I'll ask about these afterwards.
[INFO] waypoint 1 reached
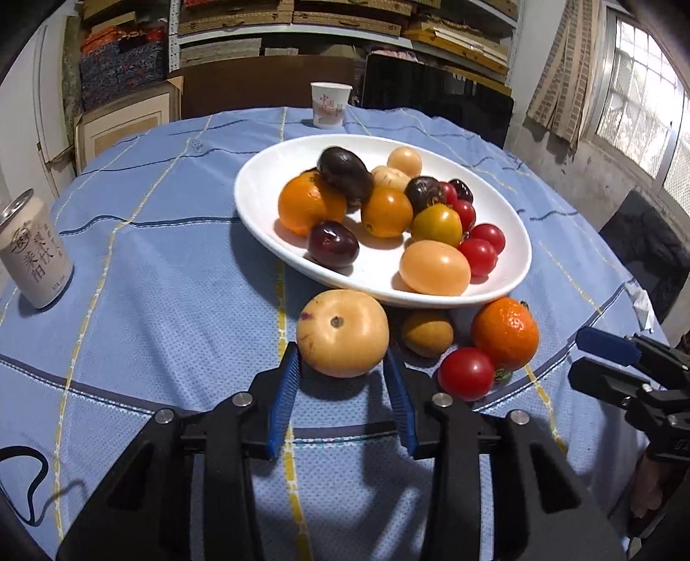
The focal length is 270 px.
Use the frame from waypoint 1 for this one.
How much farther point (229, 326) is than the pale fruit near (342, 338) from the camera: 1.4 inches.
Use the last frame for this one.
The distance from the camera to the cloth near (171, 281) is 6.0 inches.
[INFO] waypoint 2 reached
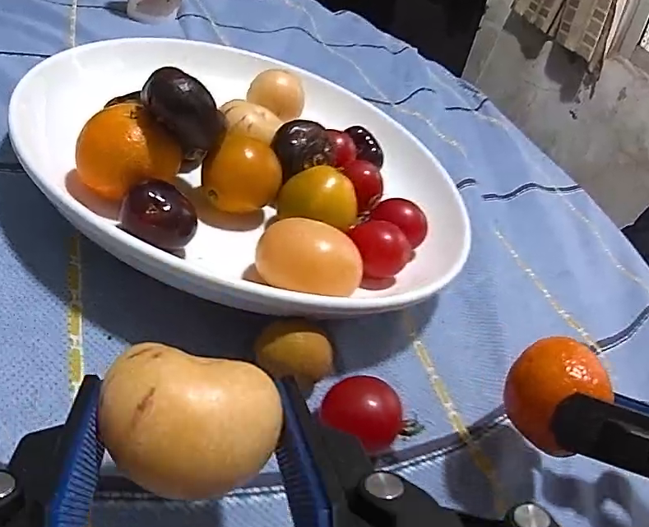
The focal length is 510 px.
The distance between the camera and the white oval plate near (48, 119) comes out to 8.7 inches.
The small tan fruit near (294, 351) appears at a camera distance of 7.0 inches.
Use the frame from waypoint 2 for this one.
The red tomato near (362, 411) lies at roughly 6.6 inches from the camera.
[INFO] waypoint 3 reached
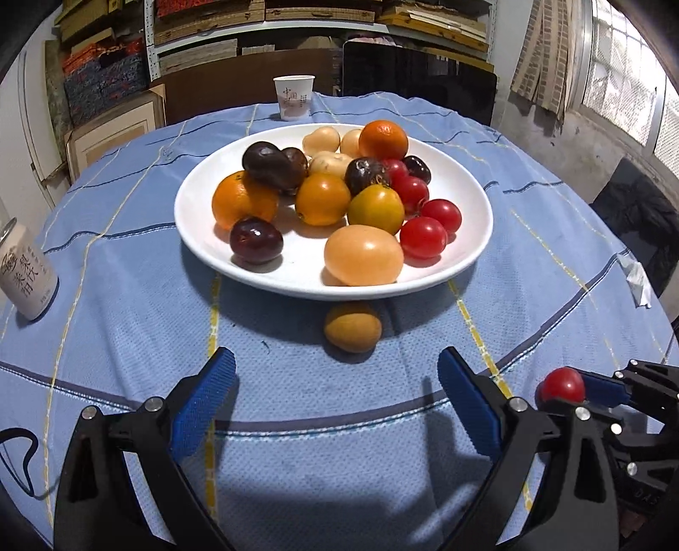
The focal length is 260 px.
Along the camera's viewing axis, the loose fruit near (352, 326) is 4.7 inches out.
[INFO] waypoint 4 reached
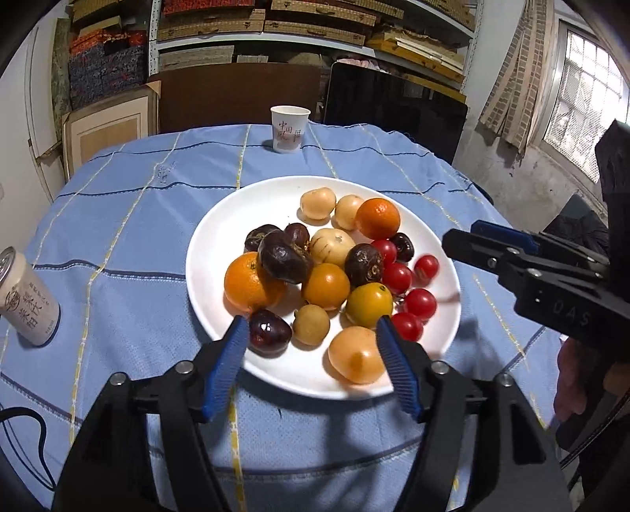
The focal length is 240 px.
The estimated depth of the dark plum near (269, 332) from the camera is 5.9 inches.
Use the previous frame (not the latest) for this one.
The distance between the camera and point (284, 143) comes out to 10.3 inches.
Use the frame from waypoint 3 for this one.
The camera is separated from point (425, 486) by 3.4 inches.
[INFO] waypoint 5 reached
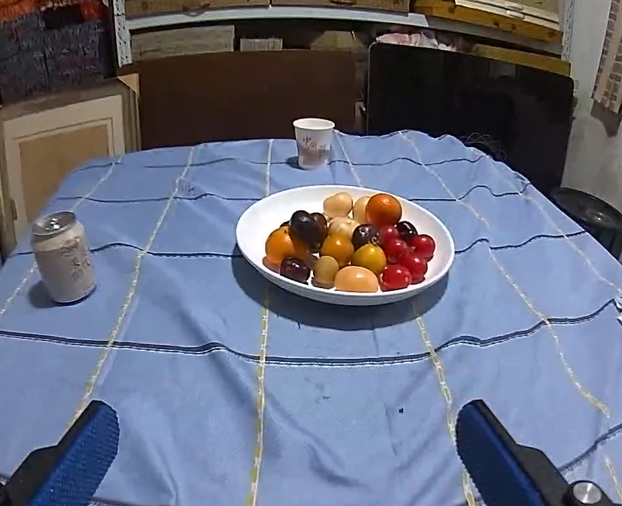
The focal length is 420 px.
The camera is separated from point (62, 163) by 53.2 inches.
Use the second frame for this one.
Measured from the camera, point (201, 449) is 3.6 inches away.
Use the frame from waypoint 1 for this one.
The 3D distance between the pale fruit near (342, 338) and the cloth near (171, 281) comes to 5.0 inches.
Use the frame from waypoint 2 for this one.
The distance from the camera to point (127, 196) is 7.1 inches.
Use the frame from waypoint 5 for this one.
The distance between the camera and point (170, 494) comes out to 9.2 inches.
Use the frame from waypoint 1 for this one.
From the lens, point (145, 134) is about 14.7 inches away.
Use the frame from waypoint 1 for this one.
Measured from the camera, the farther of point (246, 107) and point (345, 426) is point (246, 107).
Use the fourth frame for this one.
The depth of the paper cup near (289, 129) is 15.0 inches.
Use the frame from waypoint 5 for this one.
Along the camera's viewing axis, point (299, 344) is 14.8 inches out.
